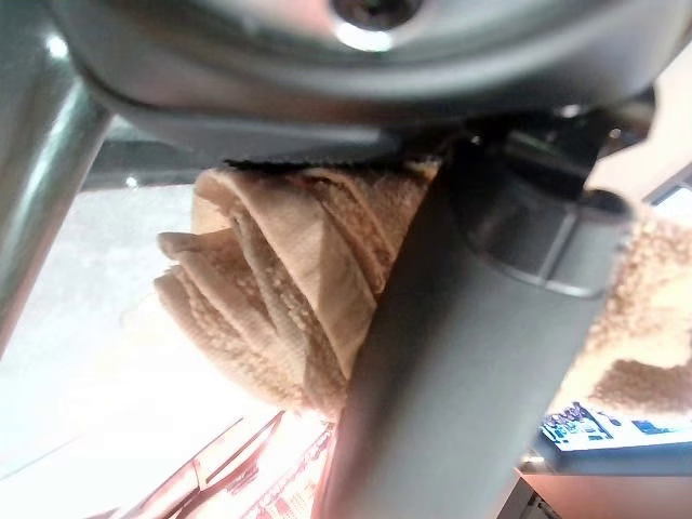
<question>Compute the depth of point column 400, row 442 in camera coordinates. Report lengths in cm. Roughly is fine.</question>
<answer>7 cm, roughly.</answer>
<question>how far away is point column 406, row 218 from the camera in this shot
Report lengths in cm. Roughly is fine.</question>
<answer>The camera is 8 cm from point column 406, row 218.</answer>
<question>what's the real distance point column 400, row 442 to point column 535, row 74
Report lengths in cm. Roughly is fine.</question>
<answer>Best guess: 7 cm.</answer>
